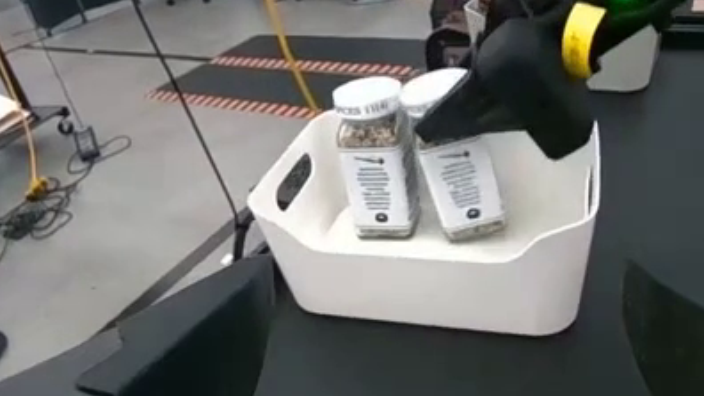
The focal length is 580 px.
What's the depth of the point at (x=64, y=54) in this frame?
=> 4.31 m
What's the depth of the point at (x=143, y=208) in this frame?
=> 2.25 m
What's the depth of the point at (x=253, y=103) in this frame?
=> 2.85 m
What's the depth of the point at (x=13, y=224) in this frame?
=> 2.31 m
